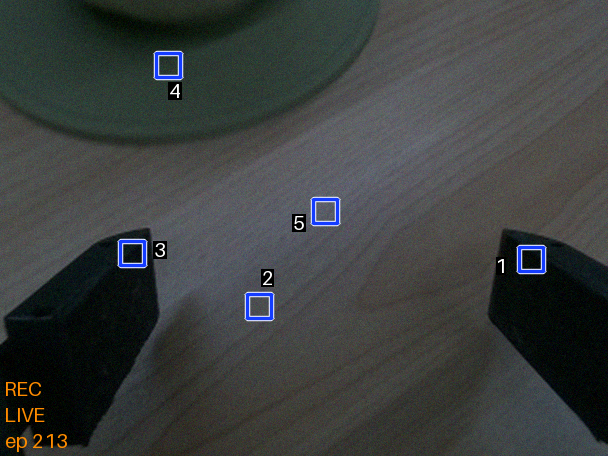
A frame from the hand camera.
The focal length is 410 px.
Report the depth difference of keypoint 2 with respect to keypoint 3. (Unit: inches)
1.1 inches
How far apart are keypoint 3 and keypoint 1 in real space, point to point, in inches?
3.0 inches
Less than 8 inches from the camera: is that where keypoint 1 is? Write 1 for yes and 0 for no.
1
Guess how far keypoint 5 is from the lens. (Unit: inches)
4.7 inches
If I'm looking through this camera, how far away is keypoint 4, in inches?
5.4 inches
